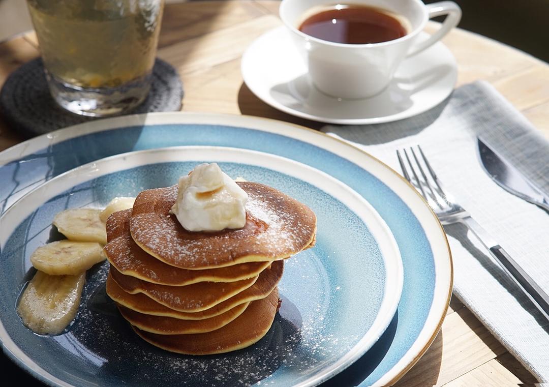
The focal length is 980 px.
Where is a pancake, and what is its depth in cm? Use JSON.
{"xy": [225, 246], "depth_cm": 48.2}
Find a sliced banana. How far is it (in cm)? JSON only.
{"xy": [67, 257], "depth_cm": 52.8}
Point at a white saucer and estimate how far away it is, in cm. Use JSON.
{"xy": [310, 103], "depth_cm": 68.9}
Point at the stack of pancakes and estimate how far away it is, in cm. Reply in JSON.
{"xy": [203, 270], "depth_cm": 47.9}
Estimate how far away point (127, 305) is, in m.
0.49
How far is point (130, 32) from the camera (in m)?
0.64
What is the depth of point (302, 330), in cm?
50.8
